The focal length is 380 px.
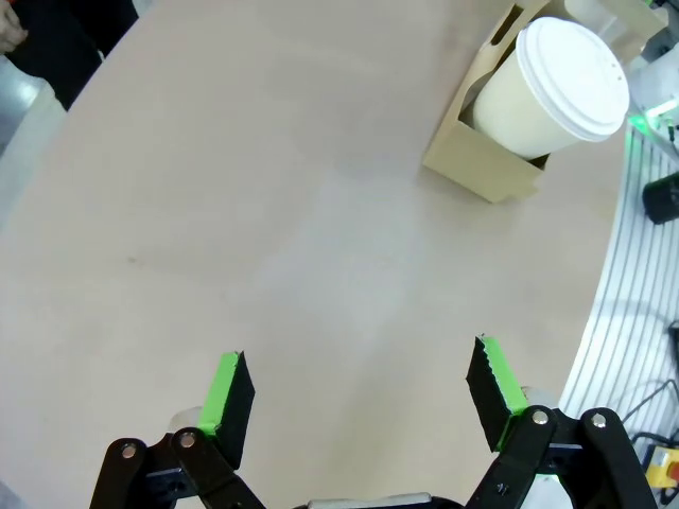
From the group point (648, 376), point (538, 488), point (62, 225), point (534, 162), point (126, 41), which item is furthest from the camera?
point (648, 376)

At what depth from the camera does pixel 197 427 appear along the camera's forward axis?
96 millimetres

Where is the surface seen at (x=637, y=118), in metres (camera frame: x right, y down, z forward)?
(0.603, -0.288, 0.573)

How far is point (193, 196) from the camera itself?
33.6 cm

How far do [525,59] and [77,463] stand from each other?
0.511 meters

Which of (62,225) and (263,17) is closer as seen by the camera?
(62,225)

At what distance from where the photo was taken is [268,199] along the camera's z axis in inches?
13.46

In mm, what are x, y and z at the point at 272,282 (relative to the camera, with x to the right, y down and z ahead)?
(-59, 20, 331)

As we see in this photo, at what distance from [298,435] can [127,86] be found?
1.307 ft

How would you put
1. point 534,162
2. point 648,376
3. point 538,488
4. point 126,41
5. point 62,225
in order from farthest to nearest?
point 648,376, point 538,488, point 126,41, point 62,225, point 534,162

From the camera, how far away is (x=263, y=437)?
310 millimetres

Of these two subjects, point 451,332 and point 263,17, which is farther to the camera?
point 263,17

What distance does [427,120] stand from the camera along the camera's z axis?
0.367 m

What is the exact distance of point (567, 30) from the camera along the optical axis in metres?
0.187

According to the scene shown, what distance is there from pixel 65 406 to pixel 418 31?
1.833ft

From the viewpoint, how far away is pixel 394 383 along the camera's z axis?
1.072ft

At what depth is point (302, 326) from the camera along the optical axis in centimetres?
32.8

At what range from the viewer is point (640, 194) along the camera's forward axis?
21.69 inches

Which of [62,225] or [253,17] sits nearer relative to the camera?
[62,225]

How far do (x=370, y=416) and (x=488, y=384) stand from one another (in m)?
0.225

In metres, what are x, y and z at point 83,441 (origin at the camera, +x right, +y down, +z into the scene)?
(-0.254, 0.180, 0.291)

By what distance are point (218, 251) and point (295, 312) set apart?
0.287 feet

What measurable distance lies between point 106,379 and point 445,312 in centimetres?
32.4
